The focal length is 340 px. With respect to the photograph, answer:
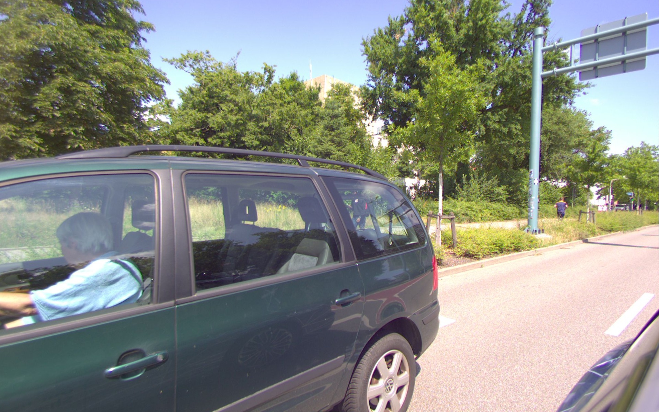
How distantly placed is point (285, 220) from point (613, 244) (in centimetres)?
1552

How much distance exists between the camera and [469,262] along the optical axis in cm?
803

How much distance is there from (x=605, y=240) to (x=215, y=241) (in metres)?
16.9

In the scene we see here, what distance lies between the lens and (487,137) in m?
27.5

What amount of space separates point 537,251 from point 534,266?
2.73 m

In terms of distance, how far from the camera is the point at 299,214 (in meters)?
1.91

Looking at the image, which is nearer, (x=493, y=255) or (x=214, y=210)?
(x=214, y=210)

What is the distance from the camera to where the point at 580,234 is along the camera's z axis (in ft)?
45.3

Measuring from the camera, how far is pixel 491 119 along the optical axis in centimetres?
2322

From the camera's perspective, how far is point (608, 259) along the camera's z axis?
9.22 metres

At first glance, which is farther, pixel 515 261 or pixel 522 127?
pixel 522 127

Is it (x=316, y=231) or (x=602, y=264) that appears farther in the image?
(x=602, y=264)

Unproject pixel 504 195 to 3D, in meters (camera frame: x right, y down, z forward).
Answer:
(12.57, -0.46, 23.95)

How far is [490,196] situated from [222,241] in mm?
24102

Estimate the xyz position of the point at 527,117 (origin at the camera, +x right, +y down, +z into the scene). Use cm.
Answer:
(1446, -583, 2441)

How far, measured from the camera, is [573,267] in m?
8.05

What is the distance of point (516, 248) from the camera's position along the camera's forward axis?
10.4 m

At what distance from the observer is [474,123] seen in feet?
77.3

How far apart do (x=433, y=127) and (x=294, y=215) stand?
746cm

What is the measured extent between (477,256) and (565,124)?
1234 inches

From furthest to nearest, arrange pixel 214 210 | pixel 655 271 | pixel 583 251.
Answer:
pixel 583 251 > pixel 655 271 > pixel 214 210

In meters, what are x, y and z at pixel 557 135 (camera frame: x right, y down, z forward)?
(24.89, -6.85, 36.46)

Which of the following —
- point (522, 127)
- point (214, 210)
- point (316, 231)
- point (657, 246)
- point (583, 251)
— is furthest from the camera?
point (522, 127)
